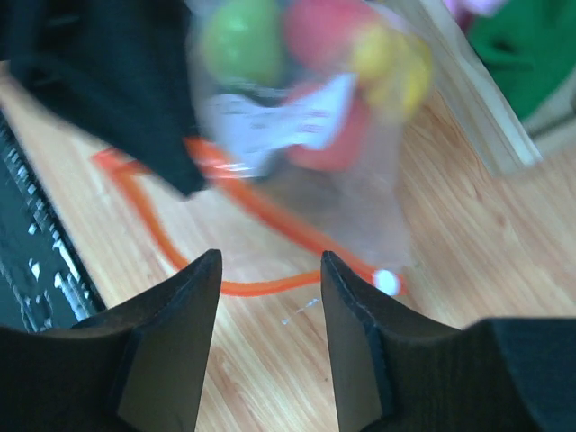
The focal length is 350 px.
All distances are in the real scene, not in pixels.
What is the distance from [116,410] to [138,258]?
0.31 metres

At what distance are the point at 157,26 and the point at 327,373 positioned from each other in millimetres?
307

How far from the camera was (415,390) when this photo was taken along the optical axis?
2.06 inches

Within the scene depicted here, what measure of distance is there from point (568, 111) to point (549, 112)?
1.7cm

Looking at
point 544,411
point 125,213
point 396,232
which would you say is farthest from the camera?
point 125,213

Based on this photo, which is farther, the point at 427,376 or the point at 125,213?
the point at 125,213

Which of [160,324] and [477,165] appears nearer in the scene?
[160,324]

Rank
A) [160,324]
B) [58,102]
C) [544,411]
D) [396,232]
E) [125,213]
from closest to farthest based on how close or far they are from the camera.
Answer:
1. [544,411]
2. [160,324]
3. [58,102]
4. [396,232]
5. [125,213]

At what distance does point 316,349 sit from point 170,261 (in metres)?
0.17

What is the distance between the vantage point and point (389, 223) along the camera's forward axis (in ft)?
1.09

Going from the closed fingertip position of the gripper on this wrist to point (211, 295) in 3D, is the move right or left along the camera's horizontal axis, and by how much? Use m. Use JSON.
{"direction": "left", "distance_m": 0.021}

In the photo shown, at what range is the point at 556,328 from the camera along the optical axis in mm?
33

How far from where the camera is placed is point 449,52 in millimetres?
298

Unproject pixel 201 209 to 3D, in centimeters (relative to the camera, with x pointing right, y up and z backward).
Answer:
(-8.4, 0.4, -35.0)

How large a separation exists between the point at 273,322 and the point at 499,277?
0.702 ft

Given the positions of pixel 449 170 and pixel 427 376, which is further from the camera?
pixel 449 170

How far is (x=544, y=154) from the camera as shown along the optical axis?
279 millimetres

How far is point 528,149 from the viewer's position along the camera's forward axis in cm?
27.9

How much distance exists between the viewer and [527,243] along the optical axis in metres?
0.32

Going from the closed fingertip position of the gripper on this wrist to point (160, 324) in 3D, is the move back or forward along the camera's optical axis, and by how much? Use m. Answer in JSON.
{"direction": "back", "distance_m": 0.073}

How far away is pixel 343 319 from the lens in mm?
93

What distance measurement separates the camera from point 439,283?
0.32 metres

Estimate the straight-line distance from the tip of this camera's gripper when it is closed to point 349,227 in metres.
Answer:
0.20

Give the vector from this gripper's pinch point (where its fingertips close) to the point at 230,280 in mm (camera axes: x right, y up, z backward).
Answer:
(-46, -45, -191)

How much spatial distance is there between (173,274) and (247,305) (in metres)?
0.08

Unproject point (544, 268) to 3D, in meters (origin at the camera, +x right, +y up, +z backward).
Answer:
(0.238, -0.050, -0.318)

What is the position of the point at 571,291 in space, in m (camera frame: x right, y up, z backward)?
(0.260, -0.070, -0.314)
